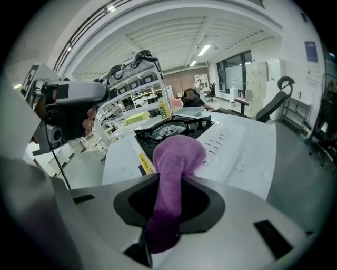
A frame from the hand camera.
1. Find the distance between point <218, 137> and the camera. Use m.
0.170
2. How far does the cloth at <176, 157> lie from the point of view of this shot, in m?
0.096
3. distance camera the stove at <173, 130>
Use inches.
10.6
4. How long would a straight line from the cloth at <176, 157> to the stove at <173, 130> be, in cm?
17.9
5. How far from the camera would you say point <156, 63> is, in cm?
101.0
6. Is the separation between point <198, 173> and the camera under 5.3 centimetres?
no
